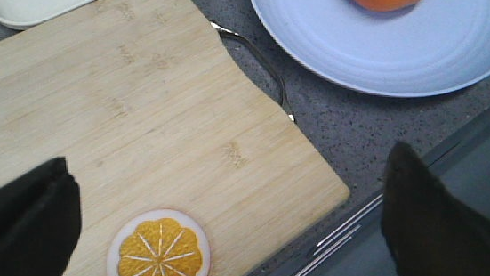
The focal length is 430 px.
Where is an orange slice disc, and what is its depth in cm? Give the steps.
Pixel: (159, 252)
Edges: (107, 262), (209, 262)
Span in pixels = 209 − 107 = 102 px
Physical span ≈ 5.8 cm
Distance = focal length × physical span / span in pixels = 430 × 5.8 / 102 = 24.5 cm
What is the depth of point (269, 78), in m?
0.339
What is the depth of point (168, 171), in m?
0.280
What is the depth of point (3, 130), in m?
0.291
